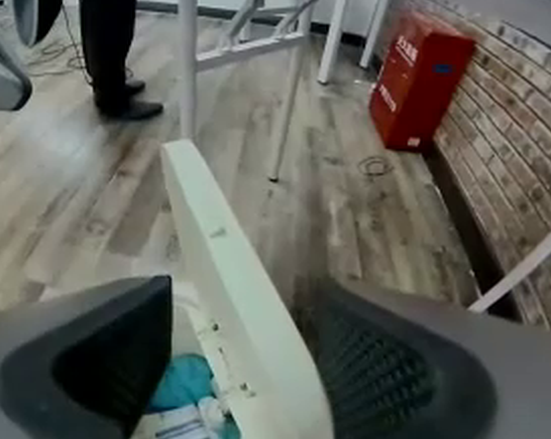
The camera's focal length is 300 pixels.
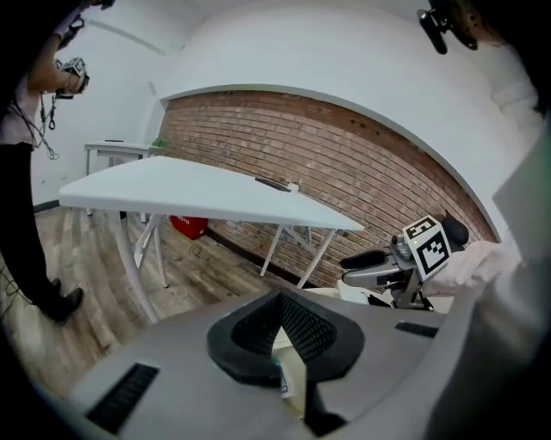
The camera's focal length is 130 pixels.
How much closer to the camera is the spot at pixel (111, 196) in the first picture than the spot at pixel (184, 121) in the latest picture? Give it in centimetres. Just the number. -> 21.0
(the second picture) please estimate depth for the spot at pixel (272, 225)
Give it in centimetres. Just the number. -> 104.1
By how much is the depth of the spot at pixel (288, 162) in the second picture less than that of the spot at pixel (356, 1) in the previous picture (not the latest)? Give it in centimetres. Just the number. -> 96.3
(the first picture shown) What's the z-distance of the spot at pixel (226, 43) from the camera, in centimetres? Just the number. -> 48.8
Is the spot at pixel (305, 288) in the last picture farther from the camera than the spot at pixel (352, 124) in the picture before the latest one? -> nope
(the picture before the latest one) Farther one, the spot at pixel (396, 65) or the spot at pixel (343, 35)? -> spot at pixel (343, 35)
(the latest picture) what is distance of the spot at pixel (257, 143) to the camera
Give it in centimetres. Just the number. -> 91.8
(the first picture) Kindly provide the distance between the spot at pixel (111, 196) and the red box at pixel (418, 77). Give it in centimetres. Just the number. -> 116.2
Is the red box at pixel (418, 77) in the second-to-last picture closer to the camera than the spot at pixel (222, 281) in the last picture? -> nope
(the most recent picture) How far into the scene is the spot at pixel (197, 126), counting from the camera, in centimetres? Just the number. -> 104.3
